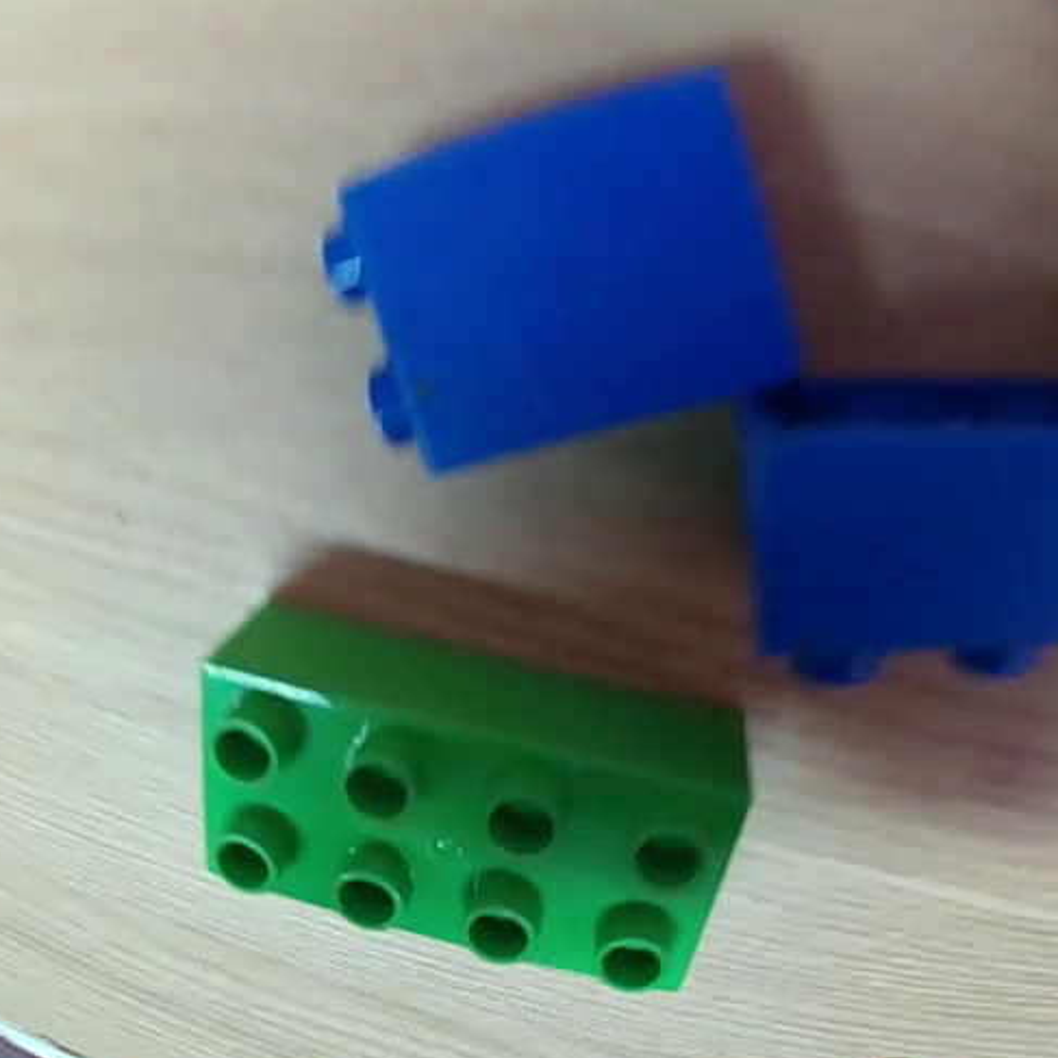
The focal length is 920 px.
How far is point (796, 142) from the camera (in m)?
0.083
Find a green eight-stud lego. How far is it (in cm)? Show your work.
Pixel: (474, 828)
Opposite edges: (203, 736), (729, 863)
Apparent size = sqrt((729 - 203)^2 + (863 - 736)^2) = 541 px
True size ≈ 6.0 cm
Distance from the camera = focal length * true size / apparent size = 920 * 6.0 / 541 = 10.2 cm
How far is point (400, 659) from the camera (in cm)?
10.7
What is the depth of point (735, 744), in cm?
10.5
